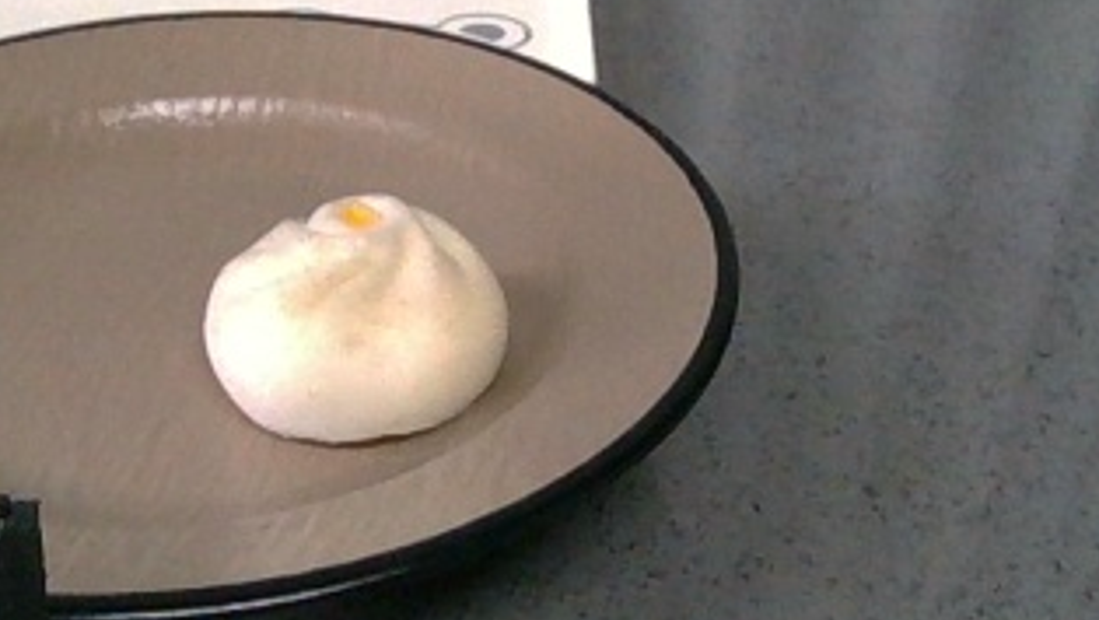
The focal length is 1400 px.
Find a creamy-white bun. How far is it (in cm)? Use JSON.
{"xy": [362, 324], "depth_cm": 25.5}
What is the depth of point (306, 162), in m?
0.359
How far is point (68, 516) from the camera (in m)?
0.244
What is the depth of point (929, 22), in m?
0.534
